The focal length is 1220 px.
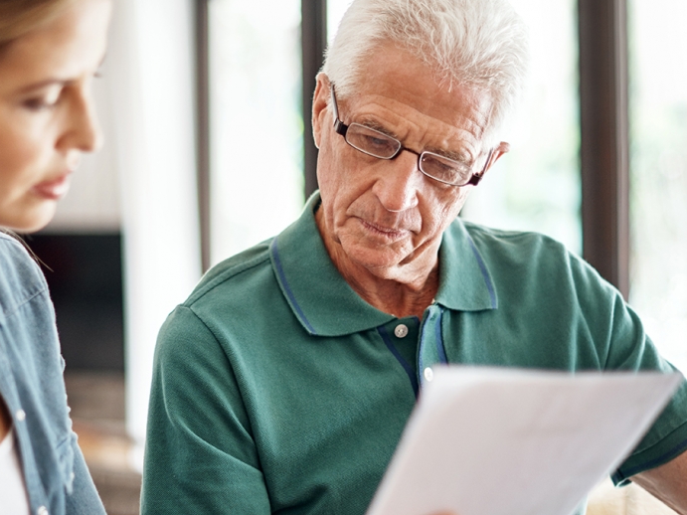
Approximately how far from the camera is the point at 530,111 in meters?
4.01

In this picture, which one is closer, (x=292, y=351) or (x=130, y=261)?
(x=292, y=351)

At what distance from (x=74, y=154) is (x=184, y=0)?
13.4 feet

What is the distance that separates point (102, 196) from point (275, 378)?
11.6ft

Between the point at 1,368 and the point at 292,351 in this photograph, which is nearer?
the point at 1,368

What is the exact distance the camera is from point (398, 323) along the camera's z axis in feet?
5.04

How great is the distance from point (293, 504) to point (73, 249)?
3361 mm

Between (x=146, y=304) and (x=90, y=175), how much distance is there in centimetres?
63

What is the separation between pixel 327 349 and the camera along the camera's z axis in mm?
1499

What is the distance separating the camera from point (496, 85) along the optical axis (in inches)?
62.1

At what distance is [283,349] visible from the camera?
148 centimetres

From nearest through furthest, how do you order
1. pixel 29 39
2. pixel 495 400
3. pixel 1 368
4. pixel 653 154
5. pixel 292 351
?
pixel 495 400 → pixel 29 39 → pixel 1 368 → pixel 292 351 → pixel 653 154

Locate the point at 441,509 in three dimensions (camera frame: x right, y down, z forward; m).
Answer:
(0.06, 0.16, 0.79)

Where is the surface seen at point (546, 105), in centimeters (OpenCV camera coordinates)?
(64, -48, 396)

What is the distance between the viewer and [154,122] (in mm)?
4705

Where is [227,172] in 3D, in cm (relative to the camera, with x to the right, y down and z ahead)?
(-48, -35, 504)

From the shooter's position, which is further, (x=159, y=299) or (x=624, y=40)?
(x=159, y=299)

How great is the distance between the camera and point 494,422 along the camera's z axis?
76cm

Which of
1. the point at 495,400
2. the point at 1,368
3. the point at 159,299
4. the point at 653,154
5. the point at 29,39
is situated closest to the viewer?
the point at 495,400

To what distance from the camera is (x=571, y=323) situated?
1599mm

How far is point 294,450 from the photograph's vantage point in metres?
1.43

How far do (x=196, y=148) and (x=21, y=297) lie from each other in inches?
154

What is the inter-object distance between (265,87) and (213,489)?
11.9ft
